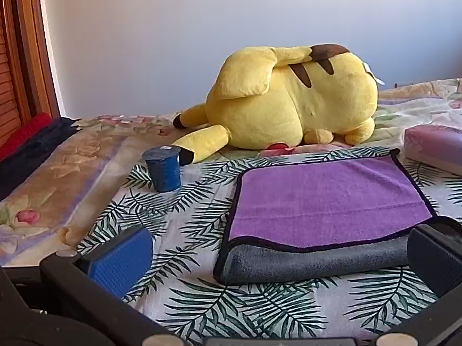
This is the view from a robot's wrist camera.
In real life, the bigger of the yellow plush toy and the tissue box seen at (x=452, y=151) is the yellow plush toy.
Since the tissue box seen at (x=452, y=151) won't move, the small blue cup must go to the right in the image to meet it.
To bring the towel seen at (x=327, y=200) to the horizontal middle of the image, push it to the left.
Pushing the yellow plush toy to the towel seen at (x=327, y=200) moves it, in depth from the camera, closer
